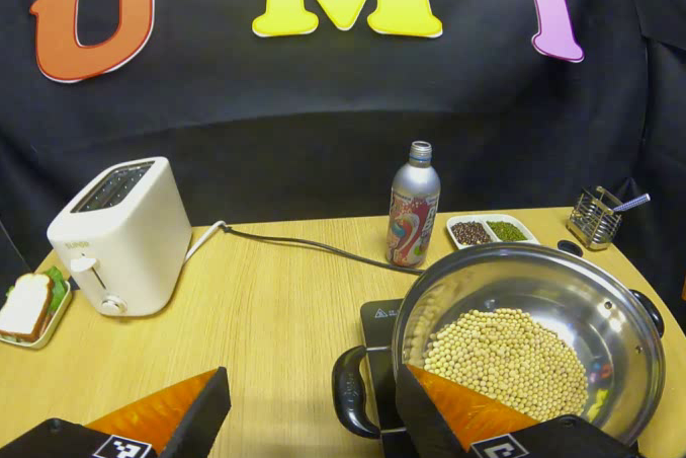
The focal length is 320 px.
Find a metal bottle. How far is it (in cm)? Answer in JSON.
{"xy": [413, 210], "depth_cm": 36.2}
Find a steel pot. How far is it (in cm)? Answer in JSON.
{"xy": [566, 294], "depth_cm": 26.4}
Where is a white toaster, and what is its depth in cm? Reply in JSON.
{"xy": [119, 234], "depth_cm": 28.3}
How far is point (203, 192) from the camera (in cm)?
57.0
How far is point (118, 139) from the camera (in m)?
0.480
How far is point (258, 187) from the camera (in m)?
0.581
